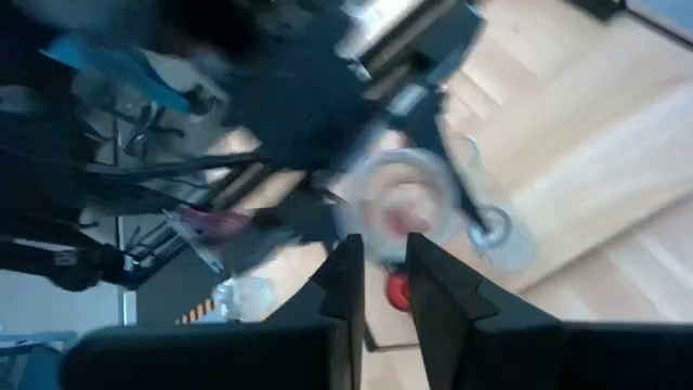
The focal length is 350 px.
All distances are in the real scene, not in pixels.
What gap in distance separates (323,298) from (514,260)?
1.113ft

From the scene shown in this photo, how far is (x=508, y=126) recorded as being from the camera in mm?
436

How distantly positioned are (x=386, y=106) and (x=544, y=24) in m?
0.465

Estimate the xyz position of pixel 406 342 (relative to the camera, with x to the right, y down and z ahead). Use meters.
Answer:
(0.079, 0.194, 0.459)

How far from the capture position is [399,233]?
18.6cm

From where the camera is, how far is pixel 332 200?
0.179m

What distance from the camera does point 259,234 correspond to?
0.179 metres

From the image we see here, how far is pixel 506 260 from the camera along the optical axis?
0.349 meters

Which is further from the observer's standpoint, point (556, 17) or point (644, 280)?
point (556, 17)

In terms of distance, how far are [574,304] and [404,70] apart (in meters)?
0.349

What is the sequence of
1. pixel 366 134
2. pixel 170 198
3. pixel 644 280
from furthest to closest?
pixel 170 198 > pixel 644 280 > pixel 366 134

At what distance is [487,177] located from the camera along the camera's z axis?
0.431 meters

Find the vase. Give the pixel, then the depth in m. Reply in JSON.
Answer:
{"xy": [406, 206], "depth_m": 0.188}

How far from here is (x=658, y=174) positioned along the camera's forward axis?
1.118 feet

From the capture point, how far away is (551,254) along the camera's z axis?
0.368 meters

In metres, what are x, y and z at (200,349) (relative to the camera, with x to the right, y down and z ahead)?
(-0.014, 0.015, 0.034)

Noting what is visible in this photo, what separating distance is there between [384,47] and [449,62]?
32 millimetres

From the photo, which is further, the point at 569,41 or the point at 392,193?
the point at 569,41
